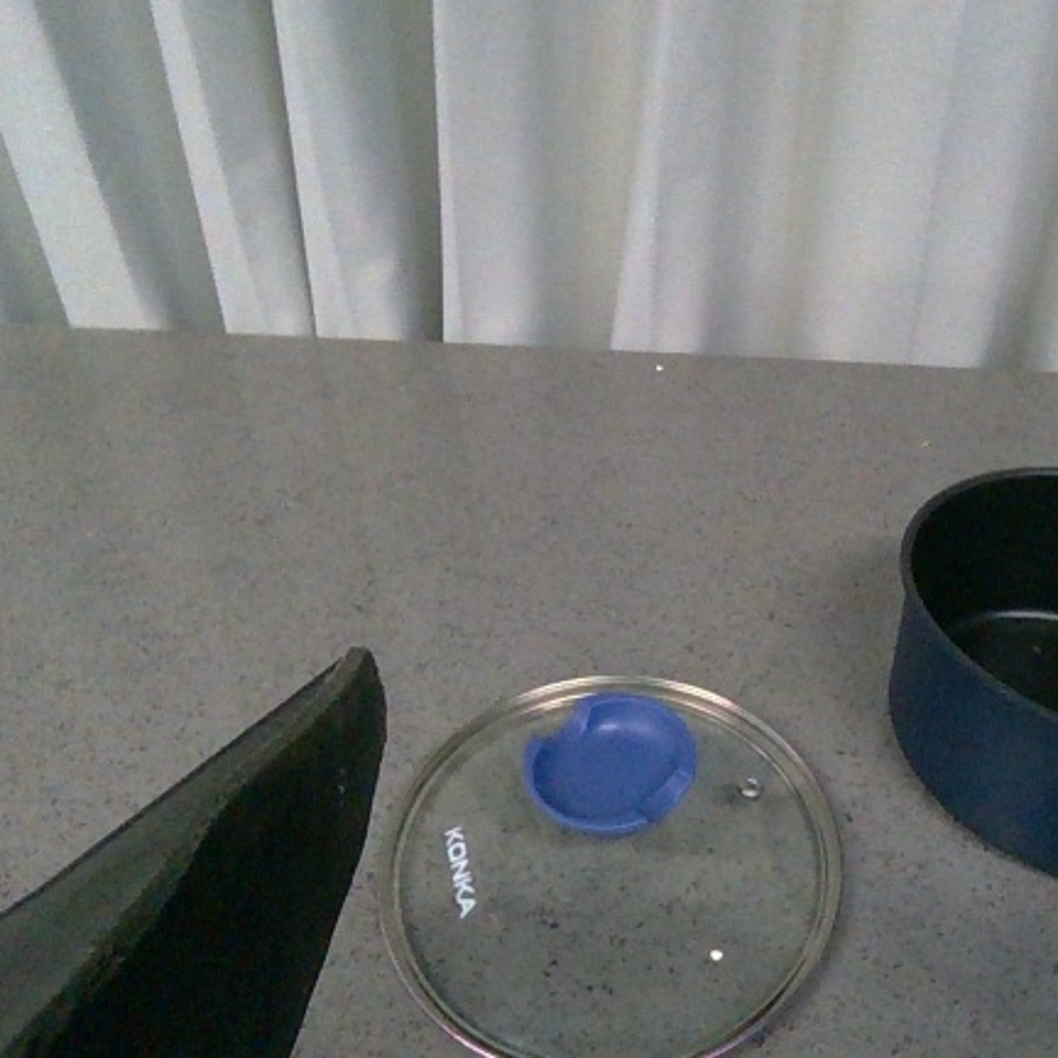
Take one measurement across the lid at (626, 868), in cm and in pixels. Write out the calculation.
Actual span: about 16.3 cm
Edges: (385, 868), (841, 868)
Span in the image = 841 - 385 = 456 px
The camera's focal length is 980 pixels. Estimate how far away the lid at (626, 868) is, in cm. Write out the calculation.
Depth = focal length * actual span / span in the image = 980 * 16.3 / 456 = 35.0 cm
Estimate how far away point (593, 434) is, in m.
0.633
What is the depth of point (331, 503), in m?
0.560
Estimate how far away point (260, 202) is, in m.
0.703
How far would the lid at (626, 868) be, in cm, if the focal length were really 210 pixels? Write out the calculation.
Depth = focal length * actual span / span in the image = 210 * 16.3 / 456 = 7.5 cm
